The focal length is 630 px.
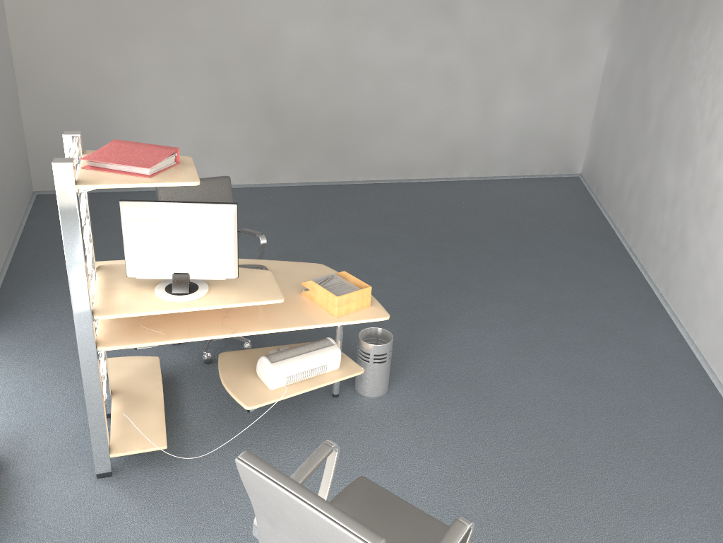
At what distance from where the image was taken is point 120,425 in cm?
320

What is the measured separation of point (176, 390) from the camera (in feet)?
12.2

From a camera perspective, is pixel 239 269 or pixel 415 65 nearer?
pixel 239 269

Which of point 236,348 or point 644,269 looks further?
point 644,269

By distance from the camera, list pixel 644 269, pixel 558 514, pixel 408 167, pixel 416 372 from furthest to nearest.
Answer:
1. pixel 408 167
2. pixel 644 269
3. pixel 416 372
4. pixel 558 514

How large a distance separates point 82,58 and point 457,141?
4.44 metres

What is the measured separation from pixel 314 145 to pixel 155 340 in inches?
196

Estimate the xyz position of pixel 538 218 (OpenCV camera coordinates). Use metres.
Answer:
(1.99, -0.59, 7.05)

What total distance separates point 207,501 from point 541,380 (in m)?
2.24

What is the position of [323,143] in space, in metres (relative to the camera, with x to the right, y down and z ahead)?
(-0.45, -1.52, 7.49)

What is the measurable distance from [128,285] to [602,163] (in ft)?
21.3

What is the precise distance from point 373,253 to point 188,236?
310 centimetres

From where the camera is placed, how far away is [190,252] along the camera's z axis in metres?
2.89

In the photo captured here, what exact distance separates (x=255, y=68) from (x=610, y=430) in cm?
521

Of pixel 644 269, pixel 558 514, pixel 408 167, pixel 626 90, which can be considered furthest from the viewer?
pixel 408 167

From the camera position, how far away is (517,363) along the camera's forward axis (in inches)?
167

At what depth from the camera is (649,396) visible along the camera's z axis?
157 inches

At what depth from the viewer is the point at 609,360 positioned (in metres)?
4.36

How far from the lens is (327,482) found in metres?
2.27

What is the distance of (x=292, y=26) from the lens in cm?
682

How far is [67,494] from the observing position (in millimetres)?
2935

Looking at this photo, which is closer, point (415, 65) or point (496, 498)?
point (496, 498)

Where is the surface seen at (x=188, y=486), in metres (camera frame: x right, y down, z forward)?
(-0.84, 1.04, 3.03)
